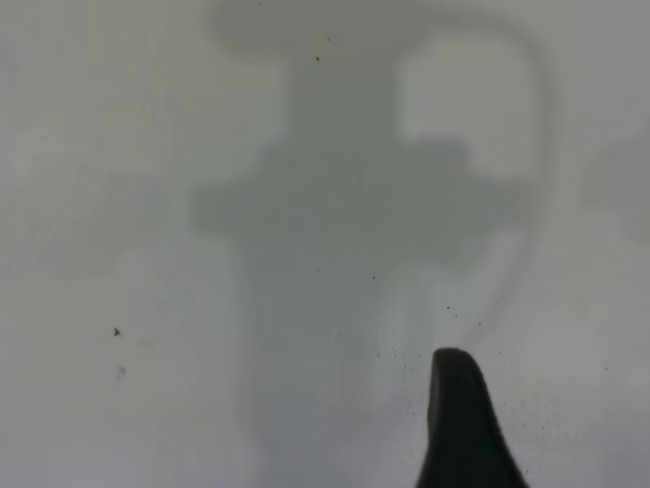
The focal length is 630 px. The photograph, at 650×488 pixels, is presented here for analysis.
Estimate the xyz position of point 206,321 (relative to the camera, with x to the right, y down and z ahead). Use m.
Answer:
(-0.060, 0.039, 0.319)

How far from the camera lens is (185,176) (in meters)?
0.30

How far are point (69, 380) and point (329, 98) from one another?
19.6cm

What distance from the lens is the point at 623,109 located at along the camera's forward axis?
0.950 ft

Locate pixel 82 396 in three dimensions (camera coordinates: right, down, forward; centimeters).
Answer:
(-12.6, 7.9, 33.1)

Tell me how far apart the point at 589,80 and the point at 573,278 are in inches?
3.70

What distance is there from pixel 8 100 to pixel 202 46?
93 mm

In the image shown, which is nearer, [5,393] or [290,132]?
[290,132]

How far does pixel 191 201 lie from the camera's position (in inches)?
11.99

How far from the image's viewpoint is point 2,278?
31.6 centimetres

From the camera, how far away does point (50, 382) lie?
0.33 meters

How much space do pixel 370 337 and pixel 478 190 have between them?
9.1 centimetres

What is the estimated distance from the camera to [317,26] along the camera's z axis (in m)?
0.28

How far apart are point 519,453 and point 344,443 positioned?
0.303 feet

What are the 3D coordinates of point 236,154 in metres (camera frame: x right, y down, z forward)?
(-0.042, -0.042, 0.298)

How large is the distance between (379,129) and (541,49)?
80mm

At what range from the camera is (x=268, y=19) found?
0.28 meters

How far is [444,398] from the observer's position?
4.07 inches

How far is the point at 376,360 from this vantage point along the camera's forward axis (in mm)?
323

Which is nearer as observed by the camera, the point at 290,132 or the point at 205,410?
the point at 290,132
